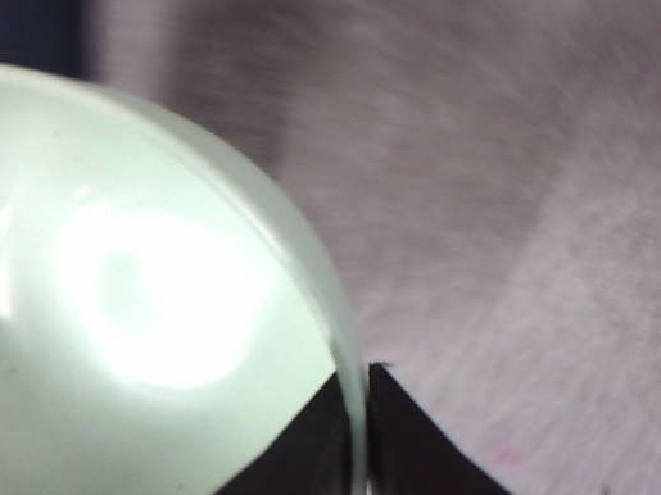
1. Which is the more distant of the point at column 13, row 298 and the point at column 492, row 469?
The point at column 492, row 469 is deeper.
2. Which is the more distant of the point at column 377, row 439 and the point at column 235, row 22?
The point at column 235, row 22 is deeper.
3. Which is the more distant of the point at column 516, row 455 and the point at column 82, row 236?
The point at column 516, row 455 is deeper.
4. So how far away from us is the point at column 525, row 298 in this picture? Roughly is fine.
I'd estimate 20 centimetres.
